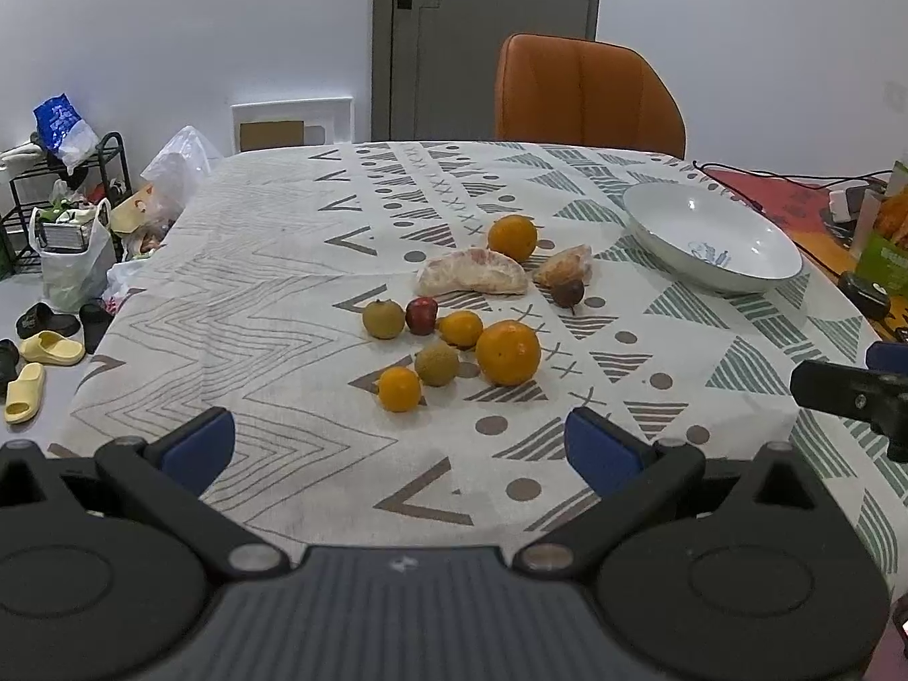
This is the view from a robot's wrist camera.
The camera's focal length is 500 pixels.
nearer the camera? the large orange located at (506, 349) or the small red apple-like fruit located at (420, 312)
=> the large orange
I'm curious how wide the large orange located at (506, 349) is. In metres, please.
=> ~0.039m
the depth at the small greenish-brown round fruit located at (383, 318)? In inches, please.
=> ~13.0in
